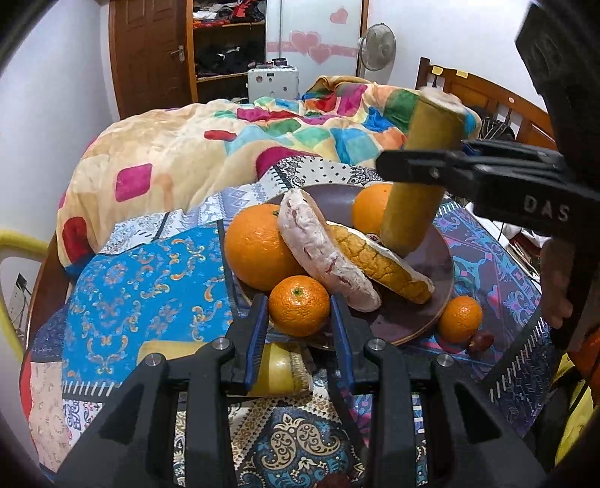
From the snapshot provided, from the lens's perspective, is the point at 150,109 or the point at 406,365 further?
the point at 150,109

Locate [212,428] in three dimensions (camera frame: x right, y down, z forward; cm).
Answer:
(-2.2, 4.7, 4.1)

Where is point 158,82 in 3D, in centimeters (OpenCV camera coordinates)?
(-143.5, -161.7, 157.2)

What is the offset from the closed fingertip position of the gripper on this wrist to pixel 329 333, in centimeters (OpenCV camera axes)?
(1.9, 2.3, 0.8)

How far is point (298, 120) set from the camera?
58.7 centimetres

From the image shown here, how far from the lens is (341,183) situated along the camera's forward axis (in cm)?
36.2

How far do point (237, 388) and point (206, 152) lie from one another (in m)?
0.460

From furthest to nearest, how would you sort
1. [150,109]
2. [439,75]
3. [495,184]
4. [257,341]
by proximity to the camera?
[150,109] → [439,75] → [257,341] → [495,184]

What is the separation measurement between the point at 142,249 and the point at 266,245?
166 mm

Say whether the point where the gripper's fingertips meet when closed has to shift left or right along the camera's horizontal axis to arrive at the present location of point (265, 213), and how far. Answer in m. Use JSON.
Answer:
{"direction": "left", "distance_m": 0.023}

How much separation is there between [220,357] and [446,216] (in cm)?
29.6

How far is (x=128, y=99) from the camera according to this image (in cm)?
152.8

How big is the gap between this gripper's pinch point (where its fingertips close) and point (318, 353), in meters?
0.046

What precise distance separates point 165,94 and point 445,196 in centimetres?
257.6

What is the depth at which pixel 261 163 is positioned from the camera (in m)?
0.380

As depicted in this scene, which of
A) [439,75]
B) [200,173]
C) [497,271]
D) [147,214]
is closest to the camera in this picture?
[497,271]

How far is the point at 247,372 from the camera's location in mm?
67

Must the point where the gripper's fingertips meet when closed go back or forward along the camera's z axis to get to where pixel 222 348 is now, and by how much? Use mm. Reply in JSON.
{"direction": "back", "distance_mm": 57}

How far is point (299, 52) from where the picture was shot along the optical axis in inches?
56.89

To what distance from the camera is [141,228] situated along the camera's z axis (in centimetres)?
29.4

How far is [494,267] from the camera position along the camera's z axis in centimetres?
19.4

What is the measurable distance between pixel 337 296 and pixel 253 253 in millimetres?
60

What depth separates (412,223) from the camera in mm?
135

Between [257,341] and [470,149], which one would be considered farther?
[470,149]

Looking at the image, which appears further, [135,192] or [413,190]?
[135,192]

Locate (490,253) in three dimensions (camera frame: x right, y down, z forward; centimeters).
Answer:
(22.9, 1.4, 20.8)

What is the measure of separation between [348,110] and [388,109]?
0.181 meters
